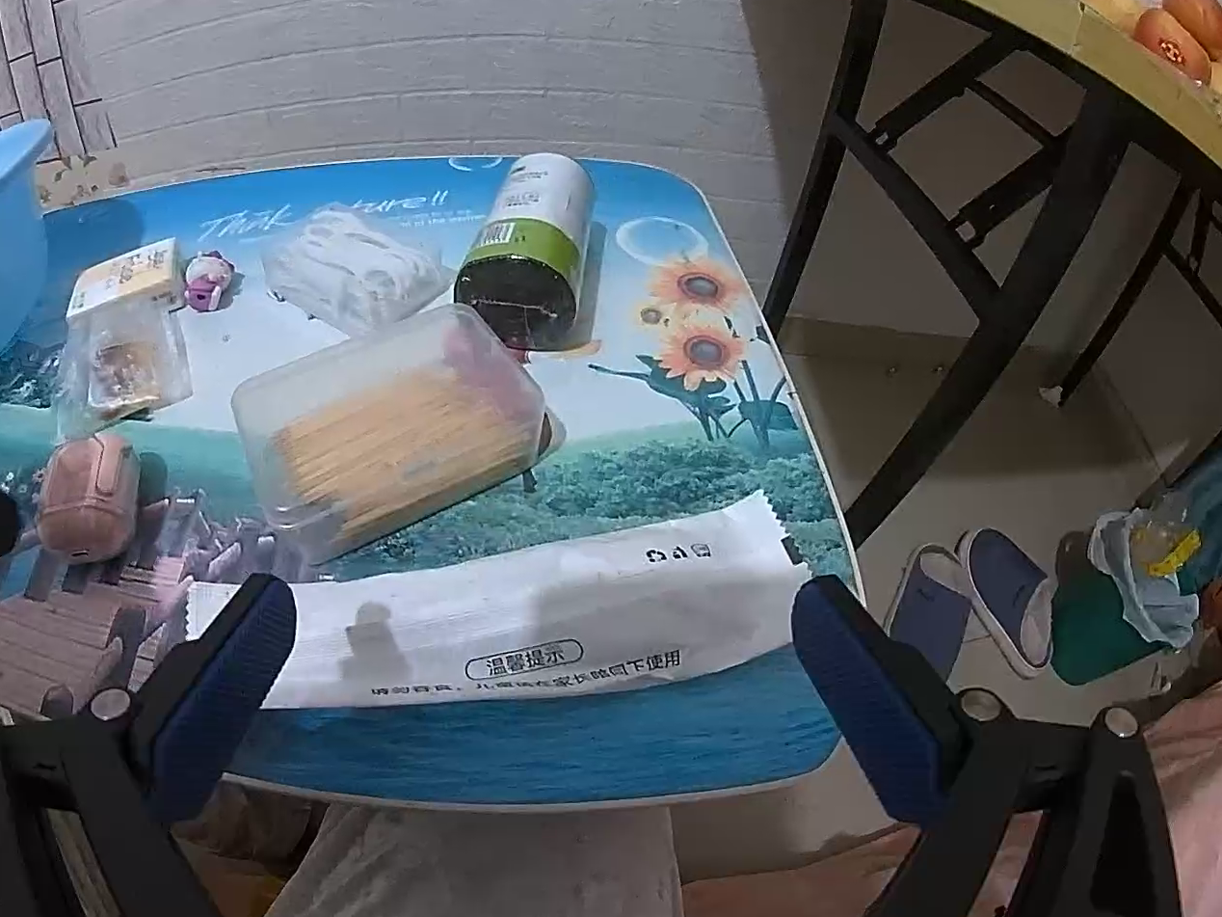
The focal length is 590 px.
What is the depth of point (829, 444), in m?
0.93
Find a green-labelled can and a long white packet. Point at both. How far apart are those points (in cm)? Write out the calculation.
Green-labelled can: pixel (522, 271), depth: about 21.1 cm
Long white packet: pixel (683, 597), depth: about 15.3 cm
Gap in the image plane: about 11.1 cm
Depth gap = 21.1 - 15.3 = 5.8 cm
Total distance = sqrt(gap in the image plane^2 + depth gap^2) = sqrt(11.1^2 + 5.8^2) = 12.5 cm
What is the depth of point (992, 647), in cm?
64.1
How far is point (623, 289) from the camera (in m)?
0.27
